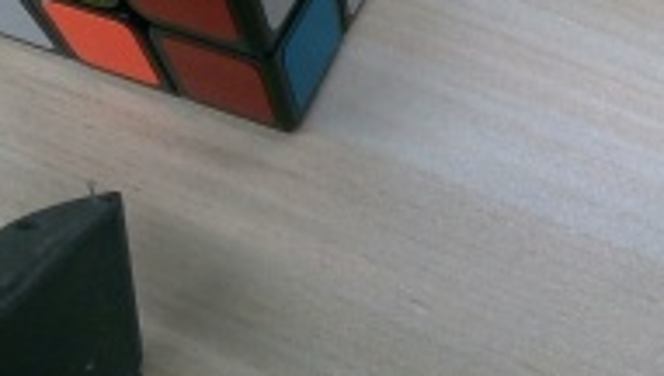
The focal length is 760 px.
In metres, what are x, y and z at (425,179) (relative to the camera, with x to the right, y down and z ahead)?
(0.014, -0.001, 0.107)

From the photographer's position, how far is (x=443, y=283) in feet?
0.327

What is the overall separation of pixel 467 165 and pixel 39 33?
2.60 inches

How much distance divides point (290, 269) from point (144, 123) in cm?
3.3

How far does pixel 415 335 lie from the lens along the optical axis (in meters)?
0.097

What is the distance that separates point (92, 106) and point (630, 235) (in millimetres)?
81

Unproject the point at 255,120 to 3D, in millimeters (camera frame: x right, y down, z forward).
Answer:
(-11, -10, 112)

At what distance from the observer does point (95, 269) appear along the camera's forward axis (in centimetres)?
7.6

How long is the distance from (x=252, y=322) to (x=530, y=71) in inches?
2.16

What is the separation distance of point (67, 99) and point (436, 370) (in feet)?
0.226

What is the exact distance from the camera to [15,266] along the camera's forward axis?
0.067 m

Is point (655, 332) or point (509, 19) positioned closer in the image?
point (655, 332)

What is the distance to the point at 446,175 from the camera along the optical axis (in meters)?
0.107

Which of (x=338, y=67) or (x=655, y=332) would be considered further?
(x=338, y=67)

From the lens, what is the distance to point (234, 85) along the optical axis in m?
0.105

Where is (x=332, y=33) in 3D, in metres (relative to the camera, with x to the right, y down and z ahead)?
(0.000, -0.023, 0.111)

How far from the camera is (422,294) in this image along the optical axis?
0.100 metres

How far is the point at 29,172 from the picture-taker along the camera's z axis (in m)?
0.116

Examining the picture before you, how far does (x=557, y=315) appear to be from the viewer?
0.096 meters
